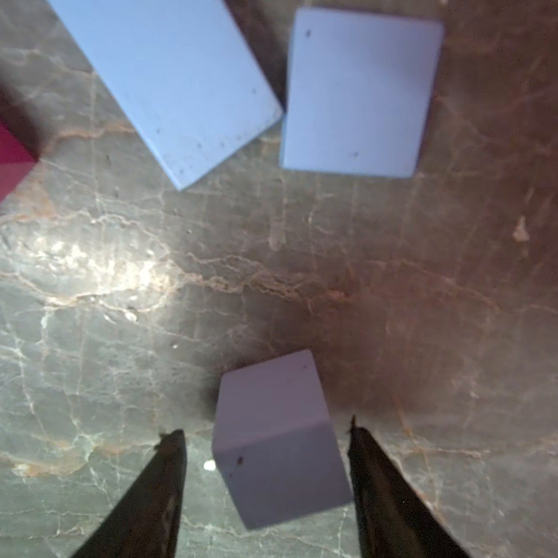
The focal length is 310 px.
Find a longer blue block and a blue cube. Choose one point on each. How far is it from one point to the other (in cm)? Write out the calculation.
Longer blue block: pixel (182, 83), depth ≈ 6.4 cm
Blue cube: pixel (271, 401), depth ≈ 8.3 cm
Gap in the image plane ≈ 7.0 cm
Depth gap = 8.3 − 6.4 = 1.9 cm
Distance = √(gap in the image plane² + depth gap²) = √(7.0² + 1.9²) = 7.3 cm
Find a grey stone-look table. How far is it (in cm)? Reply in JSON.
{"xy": [501, 289], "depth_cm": 9.8}
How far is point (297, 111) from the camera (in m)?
0.067
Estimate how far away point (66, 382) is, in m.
0.102
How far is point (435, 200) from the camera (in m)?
0.088
